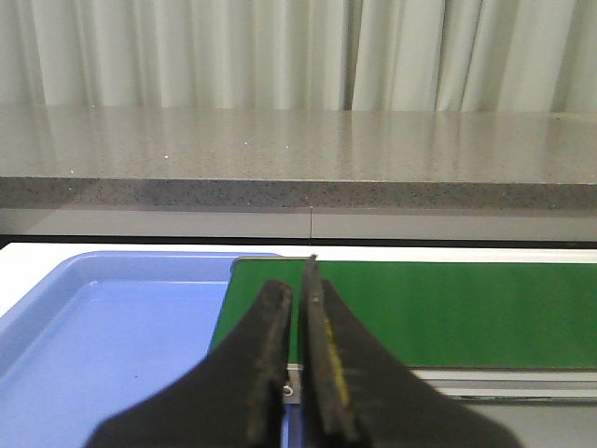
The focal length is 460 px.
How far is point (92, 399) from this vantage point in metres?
0.362

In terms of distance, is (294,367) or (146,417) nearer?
(146,417)

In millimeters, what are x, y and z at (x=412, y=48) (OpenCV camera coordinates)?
(276, -377, 1118)

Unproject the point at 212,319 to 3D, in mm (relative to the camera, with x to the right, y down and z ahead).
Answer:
(-88, 117, 461)

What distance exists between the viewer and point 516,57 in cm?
115.5

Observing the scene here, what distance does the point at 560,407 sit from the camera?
1.040 ft

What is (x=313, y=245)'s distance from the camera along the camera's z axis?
2.105 feet

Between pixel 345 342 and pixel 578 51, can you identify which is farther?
pixel 578 51

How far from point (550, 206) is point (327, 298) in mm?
595

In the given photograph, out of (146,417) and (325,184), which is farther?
(325,184)

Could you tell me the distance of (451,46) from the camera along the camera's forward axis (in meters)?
1.117

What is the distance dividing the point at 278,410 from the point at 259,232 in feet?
1.835

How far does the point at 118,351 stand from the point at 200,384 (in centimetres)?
39.2

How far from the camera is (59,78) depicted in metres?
1.168

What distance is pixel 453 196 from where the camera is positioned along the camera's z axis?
0.602 metres

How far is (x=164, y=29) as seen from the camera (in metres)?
1.112

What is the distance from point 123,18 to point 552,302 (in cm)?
111.6

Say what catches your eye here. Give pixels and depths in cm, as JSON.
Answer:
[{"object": "blue tray", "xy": [57, 321], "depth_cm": 46.1}]
